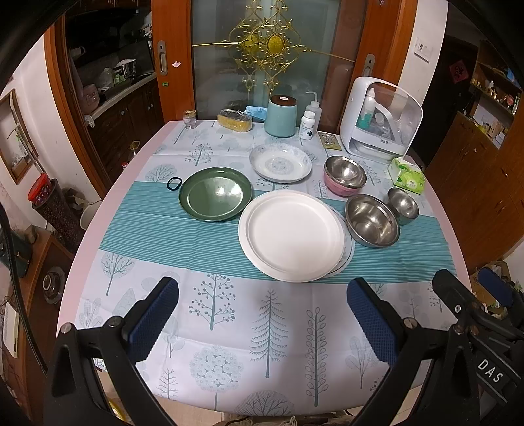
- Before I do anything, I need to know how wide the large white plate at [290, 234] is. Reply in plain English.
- From the image, the width of the large white plate at [290, 234] is estimated at 228 millimeters.
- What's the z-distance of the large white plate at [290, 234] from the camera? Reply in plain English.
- The large white plate at [290, 234] lies at roughly 427 millimeters from the camera.
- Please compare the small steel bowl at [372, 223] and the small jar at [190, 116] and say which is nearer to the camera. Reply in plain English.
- Between the small jar at [190, 116] and the small steel bowl at [372, 223], the nearer to the camera turns out to be the small steel bowl.
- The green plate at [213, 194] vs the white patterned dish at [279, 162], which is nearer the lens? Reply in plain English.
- Between the green plate at [213, 194] and the white patterned dish at [279, 162], the one more in the foreground is the green plate.
